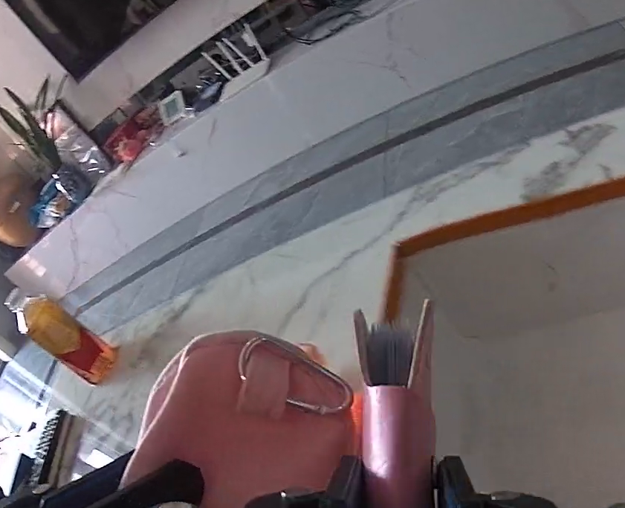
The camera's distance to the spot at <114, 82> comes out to 2.11m.
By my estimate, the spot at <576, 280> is 0.34m from the camera.
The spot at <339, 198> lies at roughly 1.56m from the camera.
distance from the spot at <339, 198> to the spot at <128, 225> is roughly 1.12m
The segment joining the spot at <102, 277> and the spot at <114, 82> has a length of 0.86m.
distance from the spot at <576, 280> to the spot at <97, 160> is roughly 2.29m
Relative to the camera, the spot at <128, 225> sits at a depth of 2.28m.
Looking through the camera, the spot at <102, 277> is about 2.42m away.
